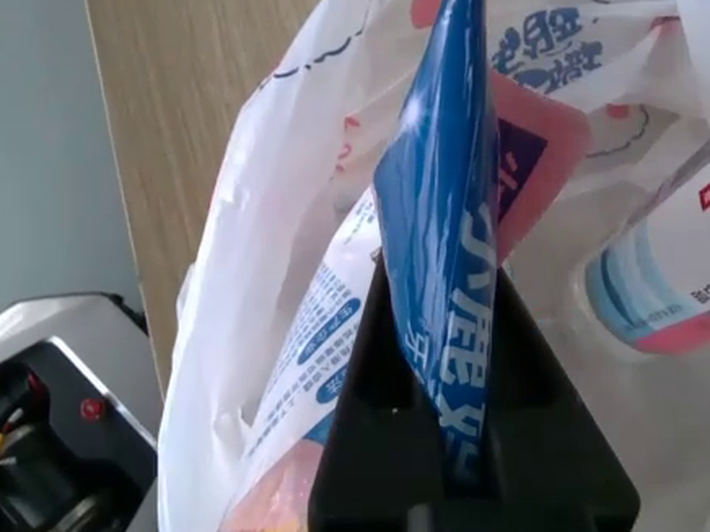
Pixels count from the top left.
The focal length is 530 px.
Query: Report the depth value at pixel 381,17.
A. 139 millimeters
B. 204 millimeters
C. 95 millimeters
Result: B
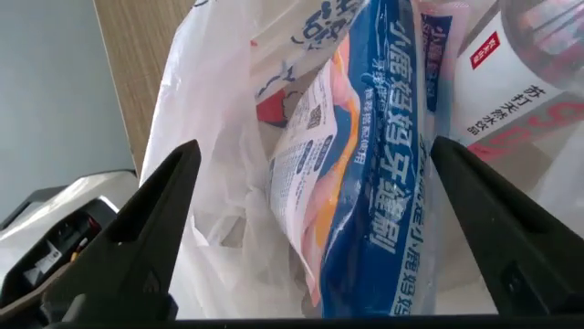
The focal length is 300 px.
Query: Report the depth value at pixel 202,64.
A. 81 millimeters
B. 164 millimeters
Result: B
